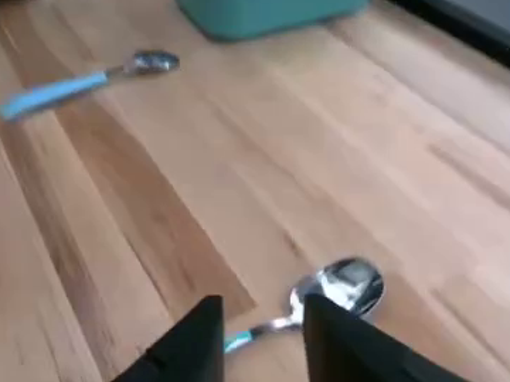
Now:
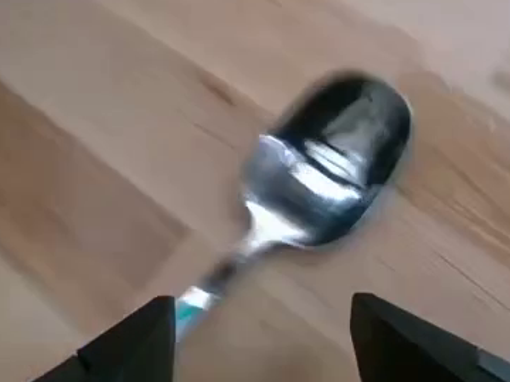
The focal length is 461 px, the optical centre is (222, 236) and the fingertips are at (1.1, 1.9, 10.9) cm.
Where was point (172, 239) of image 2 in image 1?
[247, 307]
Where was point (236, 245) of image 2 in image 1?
[277, 320]
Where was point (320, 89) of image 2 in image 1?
[345, 260]
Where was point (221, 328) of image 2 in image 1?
[256, 357]
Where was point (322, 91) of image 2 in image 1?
[346, 260]
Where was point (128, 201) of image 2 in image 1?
[228, 280]
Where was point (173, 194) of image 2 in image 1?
[253, 285]
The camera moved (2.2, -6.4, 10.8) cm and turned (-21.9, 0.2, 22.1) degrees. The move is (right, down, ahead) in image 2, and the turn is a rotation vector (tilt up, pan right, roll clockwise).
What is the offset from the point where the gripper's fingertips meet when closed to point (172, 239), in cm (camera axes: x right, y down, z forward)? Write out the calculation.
Same point in image 1: (247, 307)
Lens distortion: small
Corrected for the turn = (247, 307) rotated by (21.9, -0.2, -22.1) degrees = (237, 118)
Shift in y = 118 - 239 = -121 px
Pixels from centre = 118 - 236 = -118 px
Depth = (focal length * move down - pixels from centre * move ahead) / shift = (461 * (-6.4) - (-118) * 10.8) / (-121) = (-2950.4 - (-1274.4)) / (-121) = -1676 / (-121) = 13.9 cm
Right of the camera = (x - centre x) * depth / focal length = (172 - 222) * 13.9 / 461 = -1.5 cm
Down from the camera = (y - centre y) * depth / focal length = (239 - 236) * 13.9 / 461 = 0.1 cm
From the fingertips = (right, down, depth) - fingertips = (-1.5, 0.1, 13.9) - (1.1, 1.9, 10.9) = (-2.6, -1.8, 3.0) cm
Between the fingers? no
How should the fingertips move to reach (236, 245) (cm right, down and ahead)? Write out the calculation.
Same point in image 1: (277, 320)
Lens distortion: small
Corrected for the turn = (277, 320) rotated by (21.9, -0.2, -22.1) degrees = (270, 119)
Shift in y = 119 - 245 = -126 px
Pixels from centre = 119 - 236 = -117 px
Depth = (focal length * move down - pixels from centre * move ahead) / shift = (461 * (-6.4) - (-117) * 10.8) / (-126) = (-2950.4 - (-1263.6)) / (-126) = -1686.8 / (-126) = 13.4 cm
Right of the camera = (x - centre x) * depth / focal length = (236 - 222) * 13.4 / 461 = 0.4 cm
Down from the camera = (y - centre y) * depth / focal length = (245 - 236) * 13.4 / 461 = 0.3 cm
From the fingertips = (right, down, depth) - fingertips = (0.4, 0.3, 13.4) - (1.1, 1.9, 10.9) = (-0.7, -1.6, 2.5) cm
Between the fingers? no
